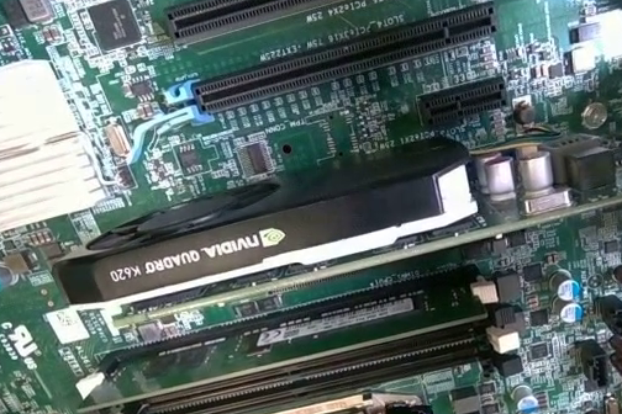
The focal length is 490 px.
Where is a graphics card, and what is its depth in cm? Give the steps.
Position in the image: (351, 207)
Endpoints: (56, 279), (466, 176)
Apparent size = √((466 - 56)² + (279 - 176)²) = 423 px
Real size ≈ 8.7 cm
Distance = focal length · real size / apparent size = 490 · 8.7 / 423 = 10.1 cm
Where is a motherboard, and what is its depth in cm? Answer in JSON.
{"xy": [142, 96], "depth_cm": 15.0}
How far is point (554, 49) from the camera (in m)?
0.15
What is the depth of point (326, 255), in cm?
9.7
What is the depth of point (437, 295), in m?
0.16
